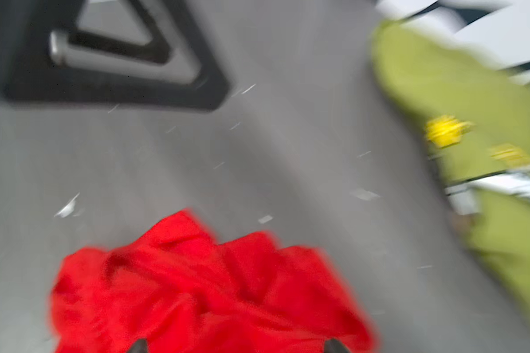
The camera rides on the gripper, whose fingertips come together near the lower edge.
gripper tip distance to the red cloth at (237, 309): 0.11 m
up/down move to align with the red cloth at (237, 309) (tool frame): 0.07 m down
